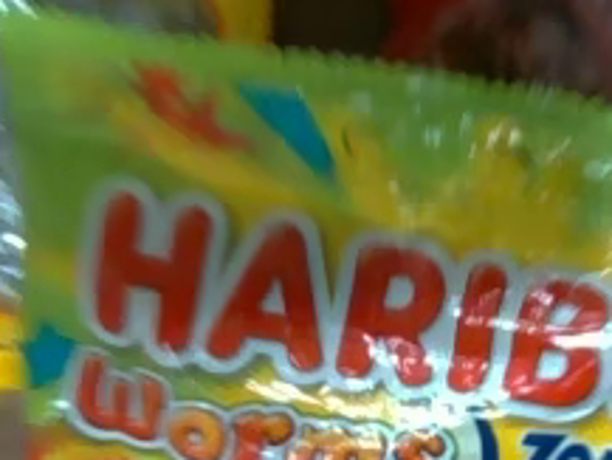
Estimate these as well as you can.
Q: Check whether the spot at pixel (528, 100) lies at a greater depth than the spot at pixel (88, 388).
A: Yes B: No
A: B: No
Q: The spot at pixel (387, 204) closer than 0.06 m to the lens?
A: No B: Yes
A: A: No
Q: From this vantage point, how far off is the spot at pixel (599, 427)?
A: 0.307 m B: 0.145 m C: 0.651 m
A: B: 0.145 m
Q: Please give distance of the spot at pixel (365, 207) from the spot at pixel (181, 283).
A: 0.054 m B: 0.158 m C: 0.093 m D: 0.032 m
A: D: 0.032 m
